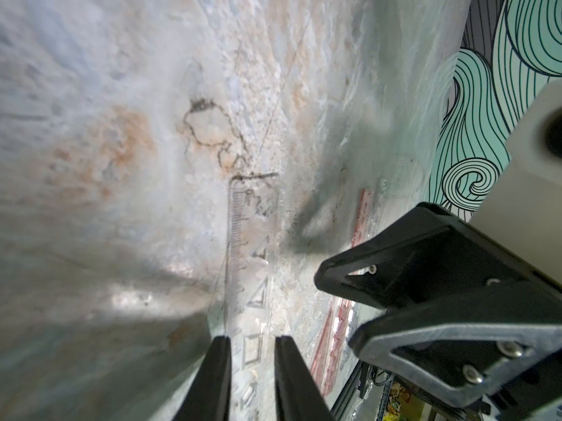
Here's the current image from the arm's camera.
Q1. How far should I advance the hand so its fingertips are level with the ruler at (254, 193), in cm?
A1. 3.0 cm

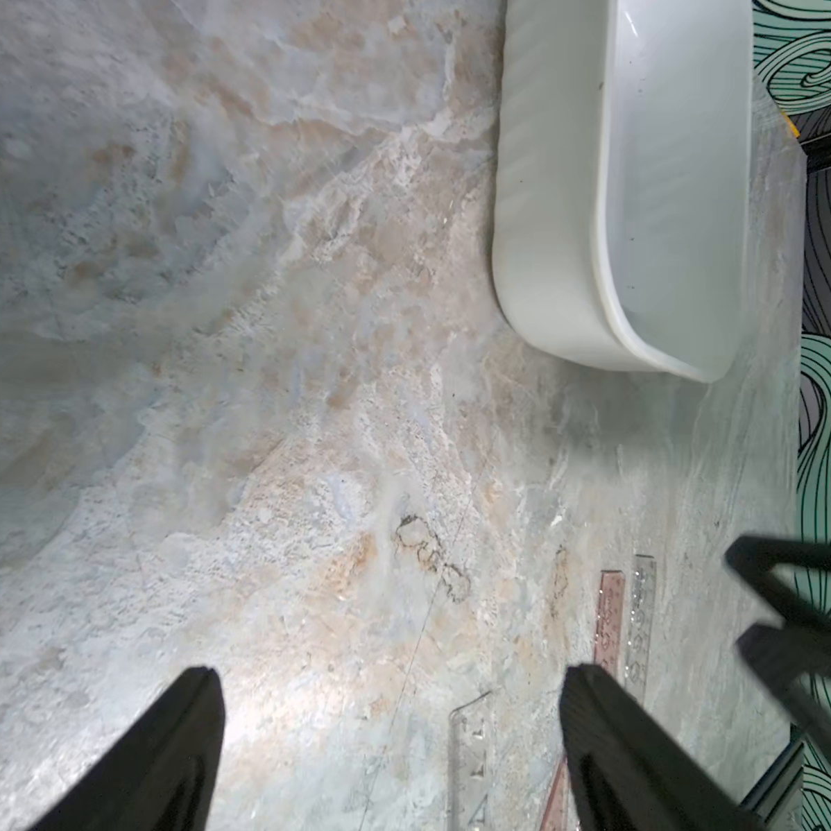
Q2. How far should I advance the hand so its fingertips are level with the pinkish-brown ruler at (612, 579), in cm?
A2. 17.2 cm

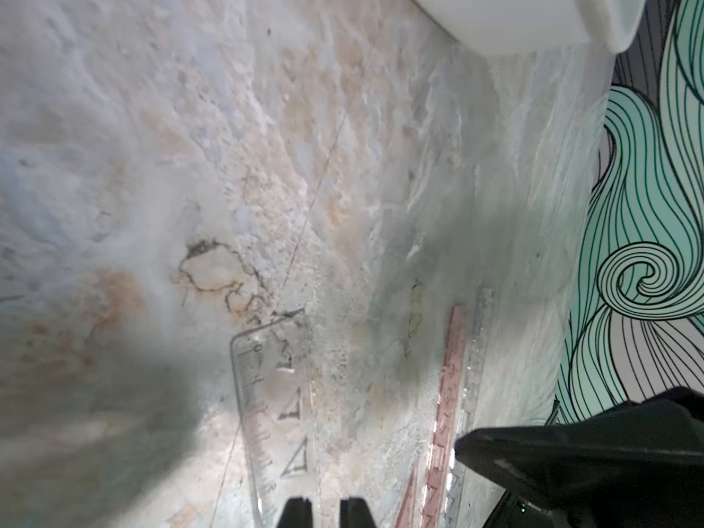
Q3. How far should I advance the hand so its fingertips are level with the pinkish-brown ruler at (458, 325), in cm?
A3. 14.5 cm

